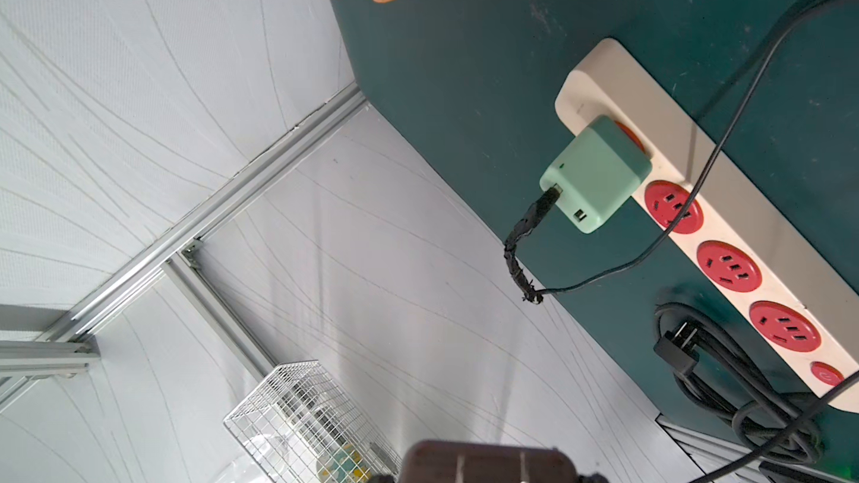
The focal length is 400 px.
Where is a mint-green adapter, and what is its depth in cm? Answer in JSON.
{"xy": [600, 168], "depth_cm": 21.2}
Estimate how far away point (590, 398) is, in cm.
65.5
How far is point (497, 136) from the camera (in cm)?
40.6
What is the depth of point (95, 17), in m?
0.359
